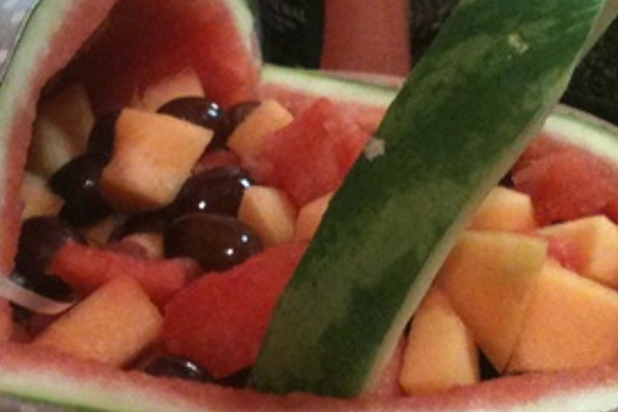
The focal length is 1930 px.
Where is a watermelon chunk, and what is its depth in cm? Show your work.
Pixel: (229, 311)
Opposite edges: (177, 356), (302, 245)
Apparent span = √((302 − 177)² + (356 − 245)²) = 167 px
Real span ≈ 4.9 cm
Depth = focal length × real span ÷ apparent span = 1930 × 4.9 ÷ 167 = 56.6 cm
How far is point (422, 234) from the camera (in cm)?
50.3
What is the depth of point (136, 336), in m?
0.569
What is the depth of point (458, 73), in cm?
50.6
